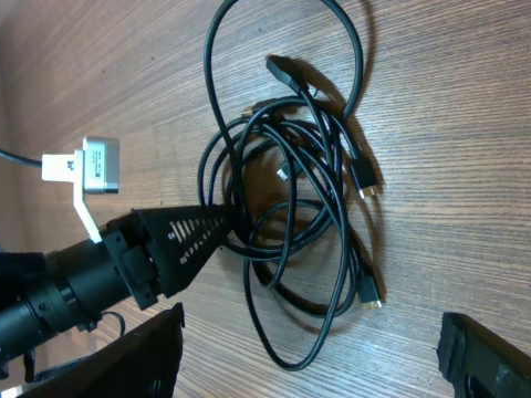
Work out how far the gripper fingertips are from the small plug at (362, 169). I need it in cm. A rough figure will do.
17

